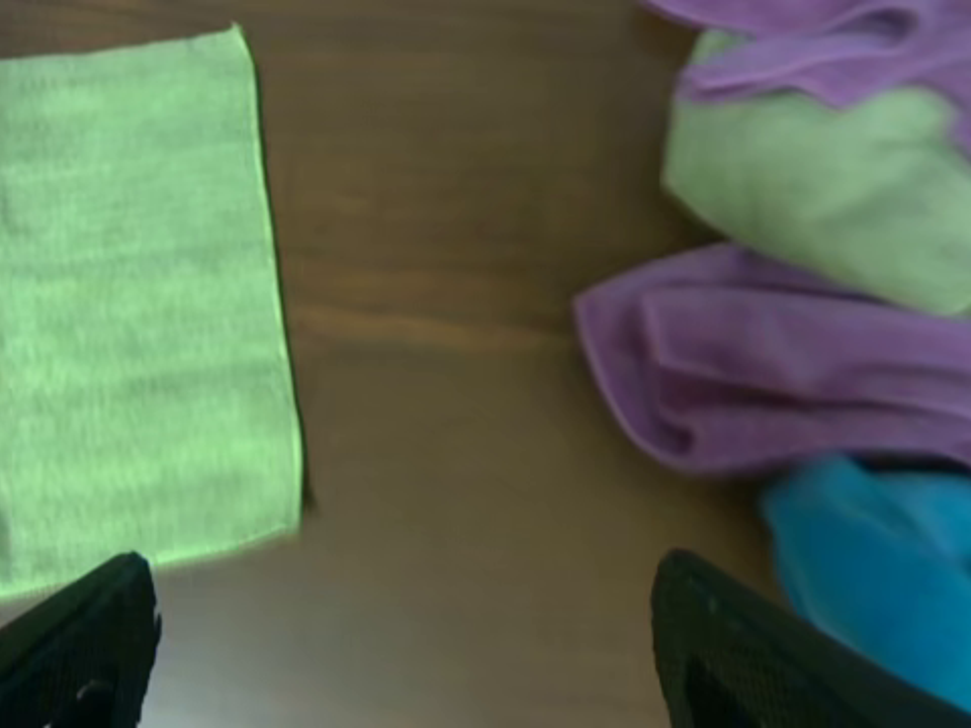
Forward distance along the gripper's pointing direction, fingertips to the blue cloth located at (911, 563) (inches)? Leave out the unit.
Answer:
4.7
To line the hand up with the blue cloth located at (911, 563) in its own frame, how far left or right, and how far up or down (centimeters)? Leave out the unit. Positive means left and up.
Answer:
(-19.2, -9.9)
